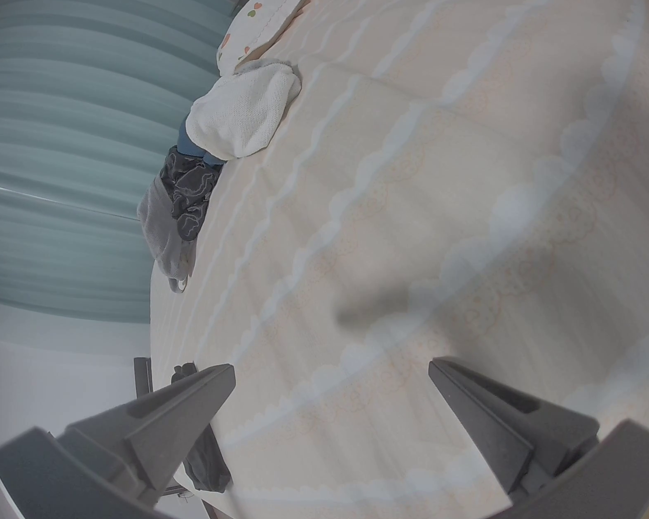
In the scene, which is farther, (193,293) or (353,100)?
(193,293)

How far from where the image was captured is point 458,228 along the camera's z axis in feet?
0.282

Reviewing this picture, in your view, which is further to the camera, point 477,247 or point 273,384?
point 273,384

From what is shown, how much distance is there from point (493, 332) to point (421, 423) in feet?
0.178

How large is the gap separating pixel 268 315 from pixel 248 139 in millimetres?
214

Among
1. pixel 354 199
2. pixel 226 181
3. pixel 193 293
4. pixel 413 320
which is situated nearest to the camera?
pixel 413 320

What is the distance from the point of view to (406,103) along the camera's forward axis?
4.38 inches

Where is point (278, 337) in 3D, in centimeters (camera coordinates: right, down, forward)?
(-3.7, 6.4, 16.7)

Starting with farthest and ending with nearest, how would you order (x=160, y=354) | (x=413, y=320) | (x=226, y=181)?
(x=160, y=354)
(x=226, y=181)
(x=413, y=320)

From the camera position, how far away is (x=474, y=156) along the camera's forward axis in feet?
0.269

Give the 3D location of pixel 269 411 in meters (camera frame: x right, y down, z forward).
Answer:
(-0.049, 0.135, 0.163)

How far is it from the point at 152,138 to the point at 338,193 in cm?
160.9

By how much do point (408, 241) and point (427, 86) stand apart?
10.2 cm

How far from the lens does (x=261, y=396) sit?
17.4cm

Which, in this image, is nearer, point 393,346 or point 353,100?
point 393,346

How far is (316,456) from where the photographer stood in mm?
119

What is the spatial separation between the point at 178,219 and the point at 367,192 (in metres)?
0.426

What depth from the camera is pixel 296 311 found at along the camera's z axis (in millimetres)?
155

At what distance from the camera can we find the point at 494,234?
0.073 meters

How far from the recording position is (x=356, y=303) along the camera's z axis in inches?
4.72

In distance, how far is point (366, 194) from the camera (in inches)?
4.97

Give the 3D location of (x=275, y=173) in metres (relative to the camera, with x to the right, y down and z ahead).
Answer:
(-0.050, -0.089, 0.210)

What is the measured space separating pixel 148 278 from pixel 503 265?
2.543 metres
